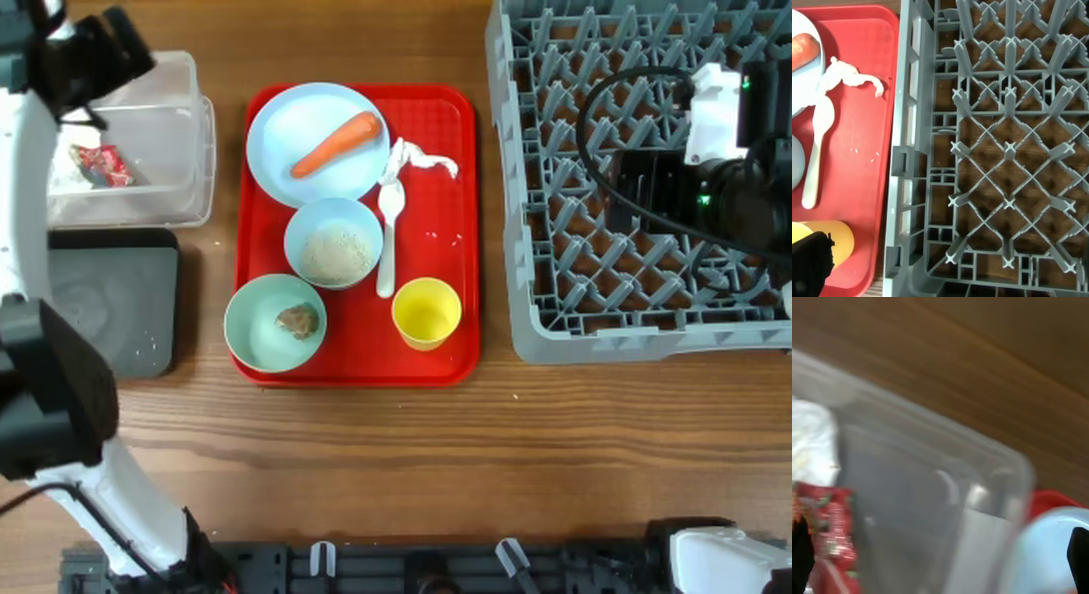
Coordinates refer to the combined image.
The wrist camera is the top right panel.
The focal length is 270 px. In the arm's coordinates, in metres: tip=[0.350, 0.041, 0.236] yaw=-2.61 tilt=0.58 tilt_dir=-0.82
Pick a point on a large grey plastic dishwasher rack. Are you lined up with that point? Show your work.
Large grey plastic dishwasher rack: pixel (1068, 124)
Spot straight below the gripper: (985, 202)
Error right in the image ~ 0.097 m
Error up in the image ~ 0.092 m
Image right, in the arm's axes = (cos(yaw), sin(yaw)) = (cos(-2.61), sin(-2.61)) = (-0.862, -0.507)
Image up, in the arm's axes = (-sin(yaw), cos(yaw)) = (0.507, -0.862)
Move = error right * image right + error up * image up = 0.097 * (-0.862, -0.507) + 0.092 * (0.507, -0.862) = (-0.037, -0.128) m
Goal = tip + move = (0.350, 0.041) + (-0.037, -0.128) = (0.313, -0.087) m
Length of the move = sqrt((-0.037)**2 + (-0.128)**2) = 0.133 m
Lined up (within 0.02 m)? 0.133 >= 0.02, so no
